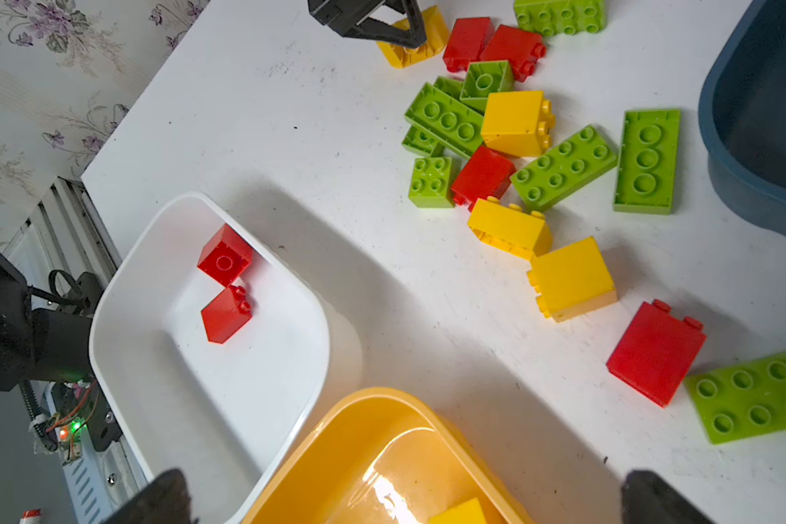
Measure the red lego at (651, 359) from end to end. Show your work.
True span ≈ 4.0 cm
Opposite edges: (634, 389), (676, 317)
Span in the image = sqrt((676 - 634)^2 + (389 - 317)^2) = 83 px
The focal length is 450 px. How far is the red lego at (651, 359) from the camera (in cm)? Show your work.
Depth = focal length * true span / span in the image = 450 * 4.0 / 83 = 21.7 cm
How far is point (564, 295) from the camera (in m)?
0.253
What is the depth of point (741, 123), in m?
0.264
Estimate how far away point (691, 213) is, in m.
0.266
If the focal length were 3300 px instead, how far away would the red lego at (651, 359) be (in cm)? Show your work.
Depth = focal length * true span / span in the image = 3300 * 4.0 / 83 = 159.0 cm
